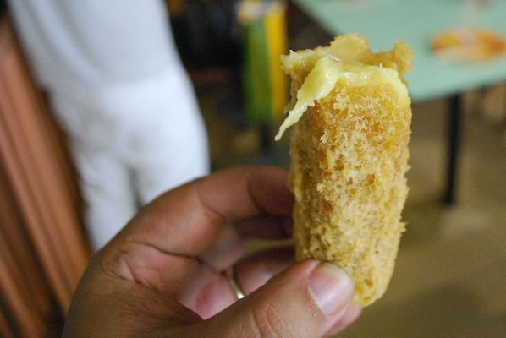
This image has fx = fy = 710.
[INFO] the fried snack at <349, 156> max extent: 7.3 cm
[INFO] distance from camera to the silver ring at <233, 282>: 25.9 cm
